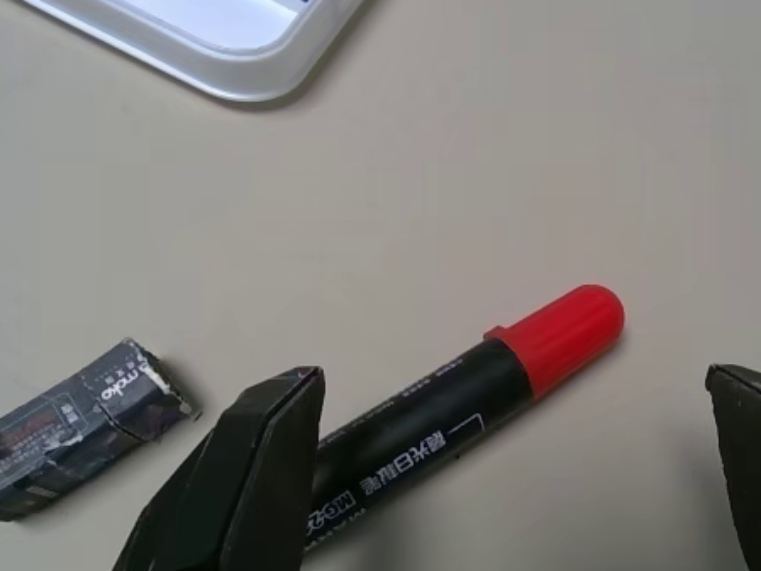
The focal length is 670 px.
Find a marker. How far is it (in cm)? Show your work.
Pixel: (456, 414)
Edge pixels: (429, 373), (475, 444)
Apparent span = sqrt((475 - 429)^2 + (444 - 373)^2) = 85 px
Physical span: about 2.0 cm
Distance from the camera = focal length * physical span / apparent span = 670 * 2.0 / 85 = 15.8 cm
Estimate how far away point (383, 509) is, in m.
0.156
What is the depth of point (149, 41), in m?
0.173
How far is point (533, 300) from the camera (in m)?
0.177
